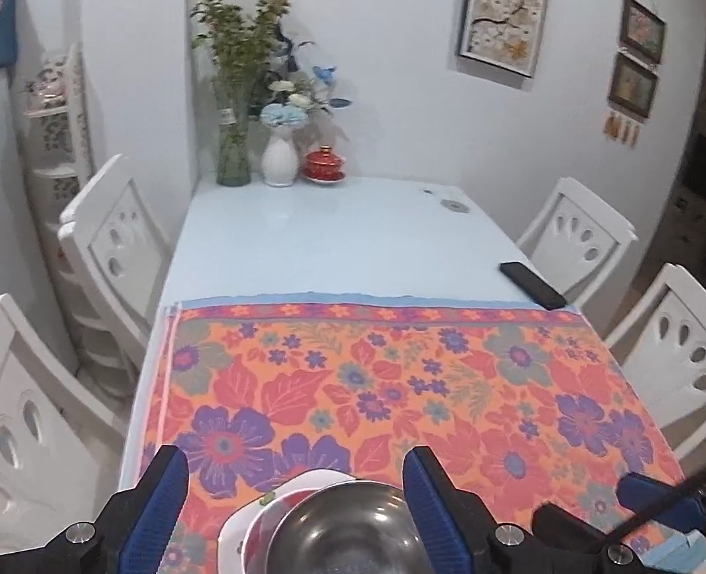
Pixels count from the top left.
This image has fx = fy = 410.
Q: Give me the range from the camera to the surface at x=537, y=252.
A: Its depth is about 46.4 inches.
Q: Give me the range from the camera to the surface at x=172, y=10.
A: Its depth is about 26.1 inches.
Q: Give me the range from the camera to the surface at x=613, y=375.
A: Its depth is about 23.5 inches.
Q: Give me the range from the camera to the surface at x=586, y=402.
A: Its depth is about 21.1 inches.
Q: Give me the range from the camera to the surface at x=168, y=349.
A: Its depth is about 19.4 inches.
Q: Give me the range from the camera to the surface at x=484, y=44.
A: Its depth is about 38.7 inches.
